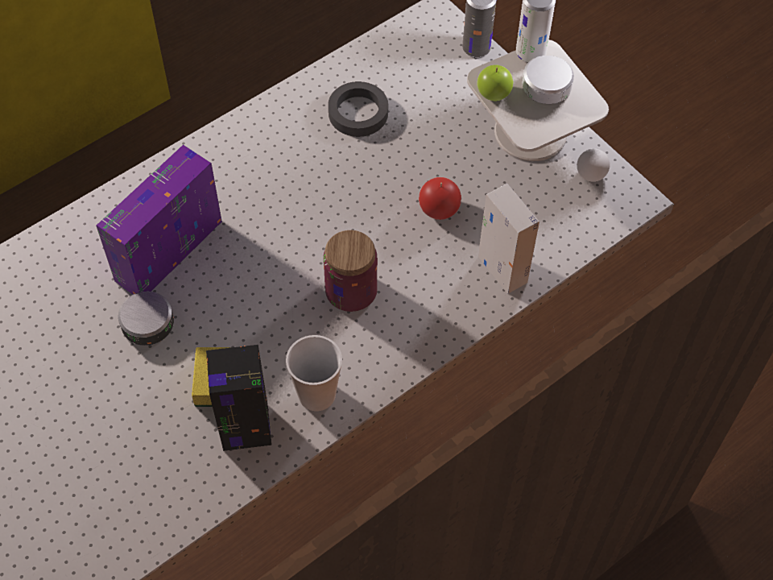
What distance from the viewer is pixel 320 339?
6.254 feet

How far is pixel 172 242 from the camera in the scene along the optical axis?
2.045 metres

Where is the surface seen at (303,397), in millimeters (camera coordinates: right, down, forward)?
(-127, 164, 1925)

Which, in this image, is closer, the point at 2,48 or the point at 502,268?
the point at 502,268

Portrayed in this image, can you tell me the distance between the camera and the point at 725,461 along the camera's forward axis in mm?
2847

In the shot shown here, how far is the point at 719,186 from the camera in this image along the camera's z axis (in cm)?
324.6

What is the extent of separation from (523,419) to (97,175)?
2024 millimetres

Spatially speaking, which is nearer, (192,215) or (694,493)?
(192,215)

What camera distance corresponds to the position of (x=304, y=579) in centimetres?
138.0

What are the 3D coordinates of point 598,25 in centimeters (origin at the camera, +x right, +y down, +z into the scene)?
(59.3, -73.9, 353.3)

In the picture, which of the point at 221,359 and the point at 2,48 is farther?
the point at 2,48

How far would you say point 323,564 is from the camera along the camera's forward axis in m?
1.385

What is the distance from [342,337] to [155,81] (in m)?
1.496

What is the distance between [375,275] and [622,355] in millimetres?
544

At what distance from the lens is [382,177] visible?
2.200 metres

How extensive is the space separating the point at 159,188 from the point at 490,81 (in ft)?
1.889

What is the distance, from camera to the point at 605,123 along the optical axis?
3350 millimetres
